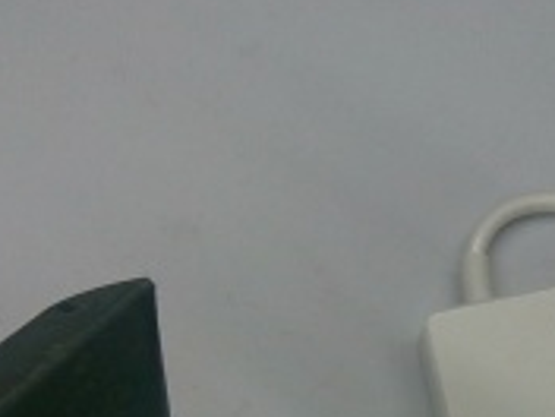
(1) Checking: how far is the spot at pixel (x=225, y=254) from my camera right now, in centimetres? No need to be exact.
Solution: about 25 centimetres
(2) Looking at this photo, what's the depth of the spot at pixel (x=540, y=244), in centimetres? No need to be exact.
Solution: about 23 centimetres
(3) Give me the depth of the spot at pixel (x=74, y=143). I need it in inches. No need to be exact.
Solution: about 11 inches
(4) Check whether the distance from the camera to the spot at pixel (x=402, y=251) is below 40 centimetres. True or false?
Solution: true
